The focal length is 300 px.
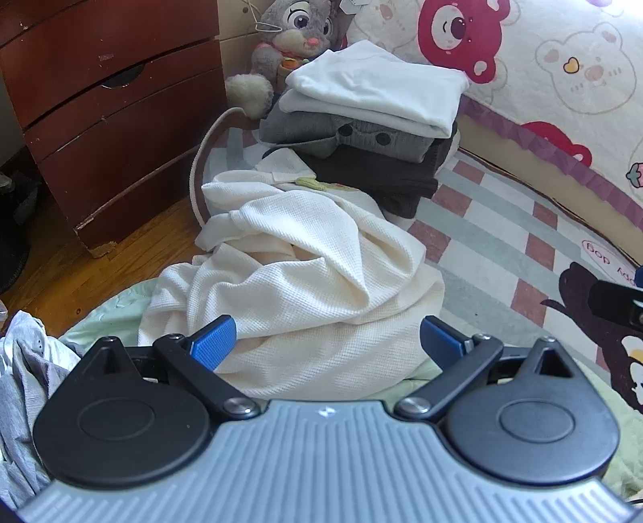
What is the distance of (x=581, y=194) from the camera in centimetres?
51.1

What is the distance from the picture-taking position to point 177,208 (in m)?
0.502

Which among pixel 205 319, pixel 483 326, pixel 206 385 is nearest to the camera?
pixel 206 385

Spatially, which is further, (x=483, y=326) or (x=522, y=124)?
(x=522, y=124)

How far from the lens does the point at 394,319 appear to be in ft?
0.943

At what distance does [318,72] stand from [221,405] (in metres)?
0.435

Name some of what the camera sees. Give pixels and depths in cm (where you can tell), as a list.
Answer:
- pale green cloth (113, 314): 33.0 cm
- crumpled cream waffle-knit garment (306, 294): 26.1 cm
- grey crumpled garment (20, 386)

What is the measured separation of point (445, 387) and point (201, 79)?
21.30 inches

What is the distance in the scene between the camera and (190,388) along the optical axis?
70mm

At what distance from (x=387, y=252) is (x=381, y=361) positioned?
0.358 ft

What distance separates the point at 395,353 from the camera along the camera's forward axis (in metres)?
0.275

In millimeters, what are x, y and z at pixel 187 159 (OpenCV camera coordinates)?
(-251, -171, 488)

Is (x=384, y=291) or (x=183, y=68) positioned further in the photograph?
(x=183, y=68)

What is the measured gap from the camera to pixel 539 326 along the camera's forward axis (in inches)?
14.63

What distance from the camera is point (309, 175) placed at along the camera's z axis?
38.2cm

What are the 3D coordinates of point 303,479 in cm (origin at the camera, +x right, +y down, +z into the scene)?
(-0.4, 3.9, 4.1)

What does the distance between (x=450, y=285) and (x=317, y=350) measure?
0.829ft

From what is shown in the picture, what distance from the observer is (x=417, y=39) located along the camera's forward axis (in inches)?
21.92
